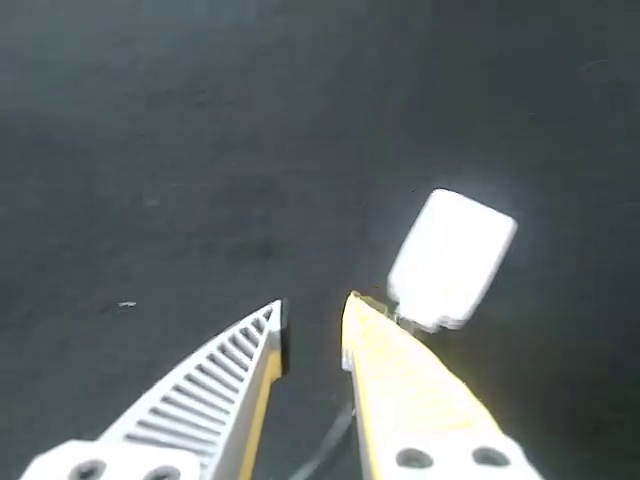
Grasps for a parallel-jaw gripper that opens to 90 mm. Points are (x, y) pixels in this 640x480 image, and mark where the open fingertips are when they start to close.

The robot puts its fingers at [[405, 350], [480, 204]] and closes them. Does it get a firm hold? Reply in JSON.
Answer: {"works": true}

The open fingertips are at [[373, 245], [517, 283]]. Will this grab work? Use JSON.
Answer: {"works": true}

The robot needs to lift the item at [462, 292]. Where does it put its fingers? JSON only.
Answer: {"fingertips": [[380, 233], [511, 295]]}

